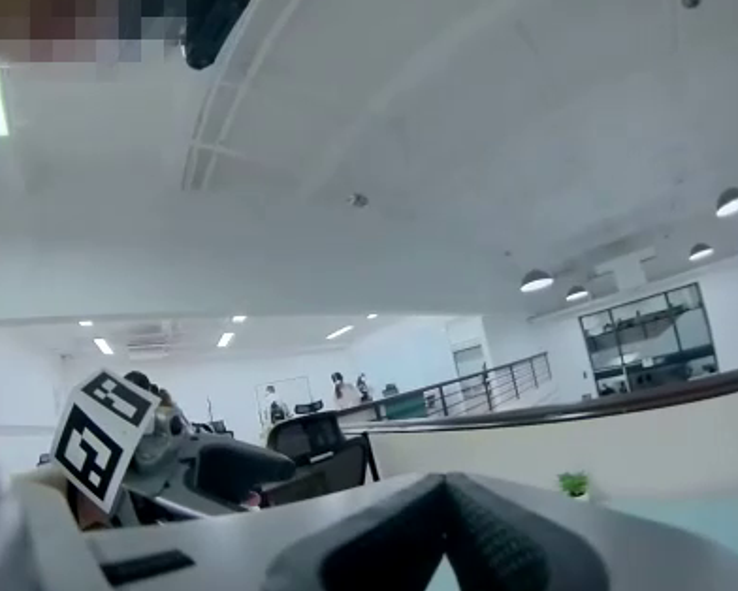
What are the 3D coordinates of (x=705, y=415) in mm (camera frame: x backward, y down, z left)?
(-314, 257, -735)

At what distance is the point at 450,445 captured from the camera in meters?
0.90

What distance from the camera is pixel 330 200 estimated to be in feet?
11.56

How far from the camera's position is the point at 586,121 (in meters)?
2.27

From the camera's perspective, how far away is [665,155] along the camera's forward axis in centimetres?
233.0

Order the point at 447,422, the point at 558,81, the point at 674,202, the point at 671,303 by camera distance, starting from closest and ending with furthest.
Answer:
the point at 447,422
the point at 558,81
the point at 674,202
the point at 671,303

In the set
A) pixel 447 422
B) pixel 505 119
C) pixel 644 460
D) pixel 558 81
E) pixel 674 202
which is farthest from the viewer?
pixel 674 202

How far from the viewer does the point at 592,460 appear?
517 mm

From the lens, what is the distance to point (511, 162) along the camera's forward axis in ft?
9.75

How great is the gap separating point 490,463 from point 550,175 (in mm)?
3717

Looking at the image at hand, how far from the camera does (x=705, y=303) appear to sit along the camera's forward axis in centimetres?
325.3

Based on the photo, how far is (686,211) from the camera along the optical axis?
321.0 cm

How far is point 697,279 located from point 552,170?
4.54 m

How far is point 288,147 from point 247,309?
1697 millimetres

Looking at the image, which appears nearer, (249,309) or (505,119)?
(505,119)

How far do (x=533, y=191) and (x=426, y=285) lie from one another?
83.95 inches

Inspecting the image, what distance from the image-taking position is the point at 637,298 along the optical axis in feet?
14.09

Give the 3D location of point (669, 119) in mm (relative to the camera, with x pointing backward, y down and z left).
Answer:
(-1879, -2253, -3234)

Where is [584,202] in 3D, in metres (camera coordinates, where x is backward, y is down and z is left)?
(-3.472, -1.555, -3.182)

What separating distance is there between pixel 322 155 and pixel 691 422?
129.98 inches

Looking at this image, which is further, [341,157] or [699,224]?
[699,224]

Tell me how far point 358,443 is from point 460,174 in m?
3.14

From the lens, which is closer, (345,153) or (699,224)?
(345,153)
